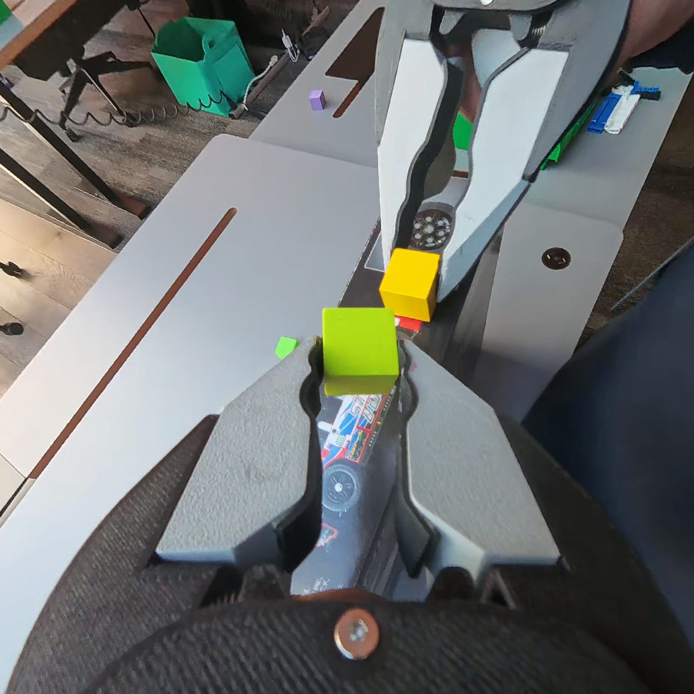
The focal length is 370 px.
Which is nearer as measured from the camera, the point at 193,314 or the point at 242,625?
the point at 242,625

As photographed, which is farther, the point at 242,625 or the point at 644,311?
the point at 644,311

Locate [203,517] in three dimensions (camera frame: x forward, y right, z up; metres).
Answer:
(0.068, -0.027, -0.032)

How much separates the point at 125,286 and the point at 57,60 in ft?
4.464

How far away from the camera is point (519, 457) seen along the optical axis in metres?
0.079

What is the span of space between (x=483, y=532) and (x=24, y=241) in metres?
2.743

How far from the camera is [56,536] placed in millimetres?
496

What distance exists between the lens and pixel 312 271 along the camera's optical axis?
583 mm

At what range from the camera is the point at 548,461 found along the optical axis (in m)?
0.077

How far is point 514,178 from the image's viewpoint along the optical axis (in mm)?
153

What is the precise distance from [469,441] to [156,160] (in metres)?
2.528

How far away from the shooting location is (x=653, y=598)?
0.172 ft

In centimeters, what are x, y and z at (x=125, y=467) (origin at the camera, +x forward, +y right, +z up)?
(51.7, -31.1, -17.2)

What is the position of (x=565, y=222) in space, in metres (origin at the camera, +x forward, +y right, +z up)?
(0.507, 0.299, 0.166)

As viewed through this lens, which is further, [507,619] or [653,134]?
[653,134]

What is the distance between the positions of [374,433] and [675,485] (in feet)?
0.481

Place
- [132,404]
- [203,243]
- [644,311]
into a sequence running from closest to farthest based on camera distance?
[644,311] → [132,404] → [203,243]

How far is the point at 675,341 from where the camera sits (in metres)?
0.178

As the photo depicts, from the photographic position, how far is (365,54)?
896mm

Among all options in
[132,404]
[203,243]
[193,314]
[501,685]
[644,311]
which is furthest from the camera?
[203,243]

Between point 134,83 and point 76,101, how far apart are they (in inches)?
14.79

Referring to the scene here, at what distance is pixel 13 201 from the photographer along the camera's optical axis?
227.6cm

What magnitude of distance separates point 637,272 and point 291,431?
60.61 inches
